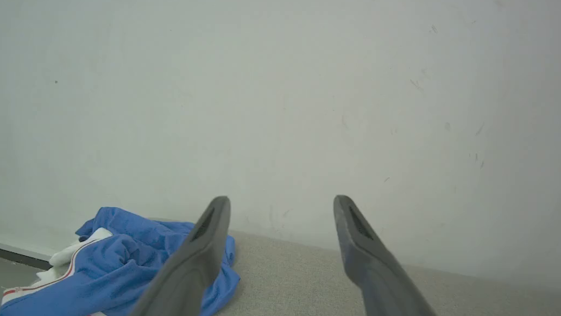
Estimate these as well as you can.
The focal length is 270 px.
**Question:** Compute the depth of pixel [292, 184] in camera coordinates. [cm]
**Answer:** 60.8 centimeters

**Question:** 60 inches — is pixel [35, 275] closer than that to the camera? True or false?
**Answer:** True

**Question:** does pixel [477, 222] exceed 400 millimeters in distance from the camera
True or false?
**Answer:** True

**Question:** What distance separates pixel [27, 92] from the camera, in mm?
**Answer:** 629 millimeters

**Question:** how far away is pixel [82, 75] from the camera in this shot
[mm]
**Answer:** 598 millimeters

